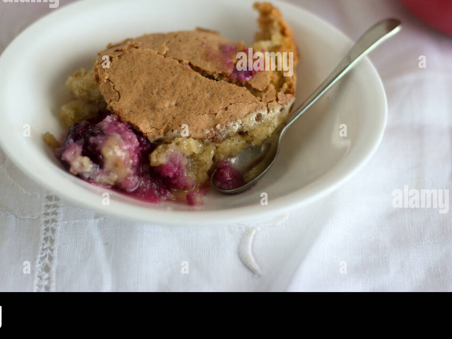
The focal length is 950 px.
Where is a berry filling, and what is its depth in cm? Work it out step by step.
Location: (124, 161)
Edge pixels: (65, 136), (200, 193)
Span in pixels = √((200 − 65)² + (193 − 136)²) = 147 px
True span ≈ 5.4 cm
Distance = focal length × true span / span in pixels = 950 × 5.4 / 147 = 34.9 cm
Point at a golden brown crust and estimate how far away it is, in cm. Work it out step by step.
Location: (193, 79)
Edge pixels: (101, 92), (294, 67)
Span in pixels = √((294 − 101)² + (92 − 67)²) = 195 px
True span ≈ 7.6 cm
Distance = focal length × true span / span in pixels = 950 × 7.6 / 195 = 37.0 cm
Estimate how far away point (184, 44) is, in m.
0.385
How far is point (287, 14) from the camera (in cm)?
40.6
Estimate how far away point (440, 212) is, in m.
0.374
